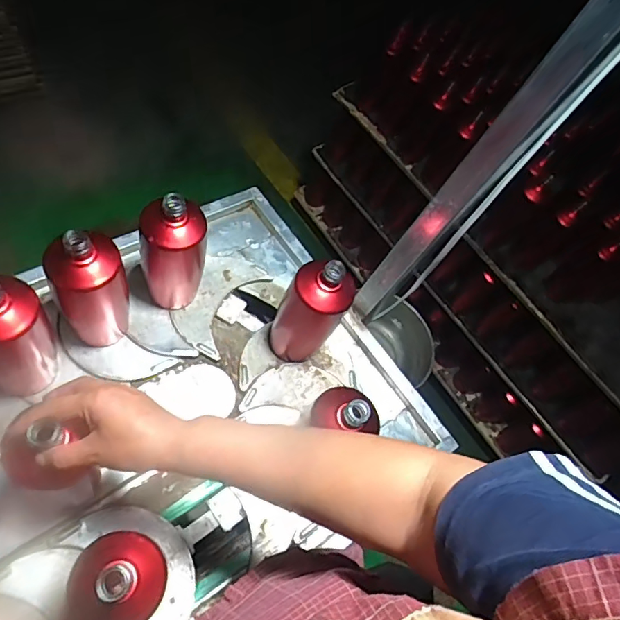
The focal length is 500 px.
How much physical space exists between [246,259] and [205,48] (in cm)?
107.7

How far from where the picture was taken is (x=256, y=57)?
1565 millimetres

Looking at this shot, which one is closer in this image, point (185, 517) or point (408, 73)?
point (185, 517)

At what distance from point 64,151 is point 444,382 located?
4.570ft

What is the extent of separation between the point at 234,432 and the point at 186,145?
5.013ft

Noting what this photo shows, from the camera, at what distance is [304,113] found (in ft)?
4.949

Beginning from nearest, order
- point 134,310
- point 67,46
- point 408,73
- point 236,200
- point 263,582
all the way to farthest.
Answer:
point 263,582 → point 134,310 → point 236,200 → point 408,73 → point 67,46

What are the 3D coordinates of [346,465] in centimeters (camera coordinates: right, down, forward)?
(2.6, 11.1, 35.8)

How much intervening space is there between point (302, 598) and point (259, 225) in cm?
59.9

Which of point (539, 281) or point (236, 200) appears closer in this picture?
point (236, 200)

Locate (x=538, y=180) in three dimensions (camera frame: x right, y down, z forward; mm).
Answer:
(520, -294, 1141)

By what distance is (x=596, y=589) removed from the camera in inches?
8.09

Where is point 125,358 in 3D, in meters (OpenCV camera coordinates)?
(-0.251, 0.066, 0.682)

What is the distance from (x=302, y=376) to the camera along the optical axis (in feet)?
2.409

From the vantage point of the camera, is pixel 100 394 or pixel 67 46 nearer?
pixel 100 394

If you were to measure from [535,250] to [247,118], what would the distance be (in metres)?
1.041

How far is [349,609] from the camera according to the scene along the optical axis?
28.3 centimetres

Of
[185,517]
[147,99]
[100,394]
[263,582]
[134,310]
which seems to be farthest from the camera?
[147,99]

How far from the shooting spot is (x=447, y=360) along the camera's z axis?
59.43 inches

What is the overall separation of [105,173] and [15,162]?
0.260 meters

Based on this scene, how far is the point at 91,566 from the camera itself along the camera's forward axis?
40.3cm

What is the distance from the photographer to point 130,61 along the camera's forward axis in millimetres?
1557

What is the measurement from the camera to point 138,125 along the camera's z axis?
165.4 centimetres
